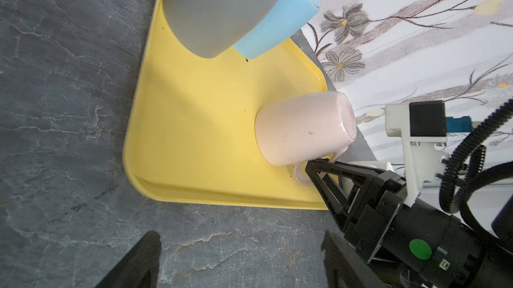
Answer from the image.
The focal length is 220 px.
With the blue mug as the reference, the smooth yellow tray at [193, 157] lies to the left in the picture.
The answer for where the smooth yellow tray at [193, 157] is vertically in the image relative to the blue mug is down.
